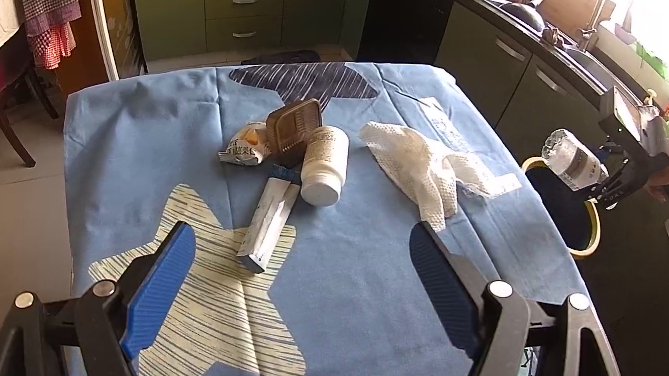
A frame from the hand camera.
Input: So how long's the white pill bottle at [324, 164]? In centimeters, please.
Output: 8.9 centimeters
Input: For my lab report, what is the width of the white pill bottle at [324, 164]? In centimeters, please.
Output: 4.6 centimeters
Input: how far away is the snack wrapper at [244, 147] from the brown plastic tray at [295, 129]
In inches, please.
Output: 2.3 inches
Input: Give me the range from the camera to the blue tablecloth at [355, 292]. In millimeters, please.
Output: 257 millimeters
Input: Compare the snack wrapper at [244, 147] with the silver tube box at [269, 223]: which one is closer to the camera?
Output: The silver tube box
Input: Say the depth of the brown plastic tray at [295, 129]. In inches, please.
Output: 13.5 inches
